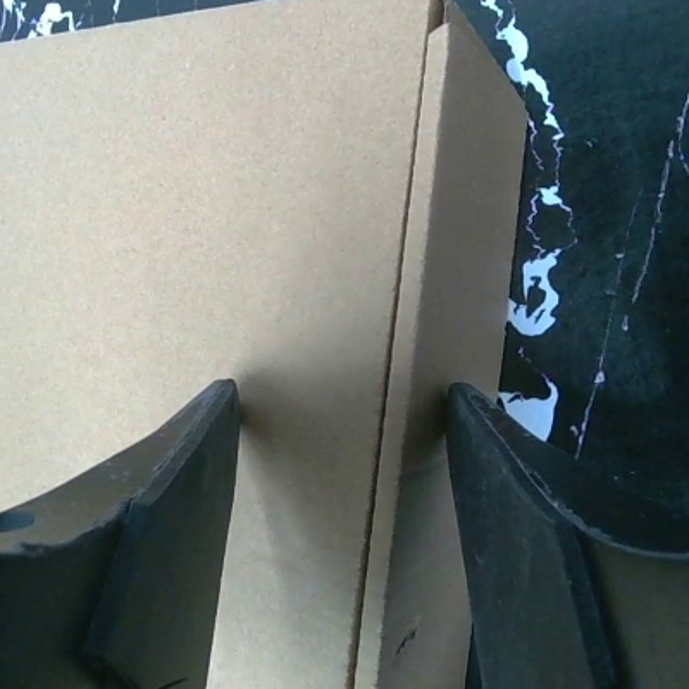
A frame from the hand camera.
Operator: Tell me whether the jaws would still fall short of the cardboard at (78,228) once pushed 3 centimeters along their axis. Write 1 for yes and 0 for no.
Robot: 1
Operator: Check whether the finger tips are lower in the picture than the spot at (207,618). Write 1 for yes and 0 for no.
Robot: 0
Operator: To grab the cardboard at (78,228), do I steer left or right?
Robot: left
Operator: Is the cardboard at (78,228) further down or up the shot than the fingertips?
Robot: up
